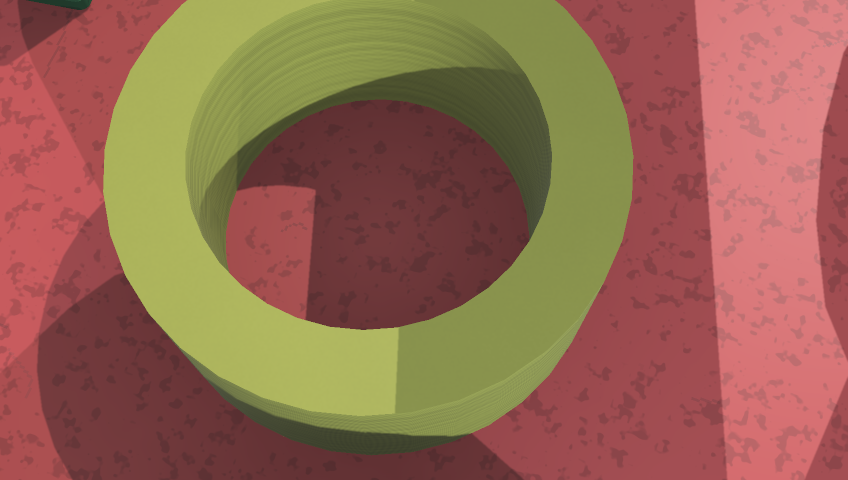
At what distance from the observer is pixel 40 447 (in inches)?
9.55

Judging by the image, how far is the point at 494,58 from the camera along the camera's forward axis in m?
0.232

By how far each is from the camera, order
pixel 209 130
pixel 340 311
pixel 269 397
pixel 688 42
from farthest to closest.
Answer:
pixel 688 42
pixel 340 311
pixel 209 130
pixel 269 397

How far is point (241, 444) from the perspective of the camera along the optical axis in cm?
24.3

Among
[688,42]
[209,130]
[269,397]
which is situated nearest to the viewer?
[269,397]

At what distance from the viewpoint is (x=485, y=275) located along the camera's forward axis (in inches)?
10.14

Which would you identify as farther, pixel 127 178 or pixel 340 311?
pixel 340 311

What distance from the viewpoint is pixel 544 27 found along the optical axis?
0.227m

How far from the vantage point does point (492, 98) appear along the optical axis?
24.8 centimetres

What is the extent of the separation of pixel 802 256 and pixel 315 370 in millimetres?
131

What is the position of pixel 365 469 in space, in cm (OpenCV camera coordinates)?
(-1.4, 5.3, 24.1)

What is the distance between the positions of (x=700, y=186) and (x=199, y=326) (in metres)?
0.134

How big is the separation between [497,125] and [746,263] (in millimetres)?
71

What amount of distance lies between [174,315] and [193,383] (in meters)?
0.048

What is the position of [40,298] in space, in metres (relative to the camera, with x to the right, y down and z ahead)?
(-0.094, 0.014, 0.255)

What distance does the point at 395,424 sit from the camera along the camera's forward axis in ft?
0.683

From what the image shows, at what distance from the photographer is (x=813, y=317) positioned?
25.4cm

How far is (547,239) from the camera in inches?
8.26

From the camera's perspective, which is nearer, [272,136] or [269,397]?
[269,397]

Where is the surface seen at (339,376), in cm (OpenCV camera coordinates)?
(-1.6, 2.6, 20.0)

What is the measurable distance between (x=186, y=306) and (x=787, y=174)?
0.512 feet

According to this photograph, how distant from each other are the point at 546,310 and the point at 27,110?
15.3 centimetres
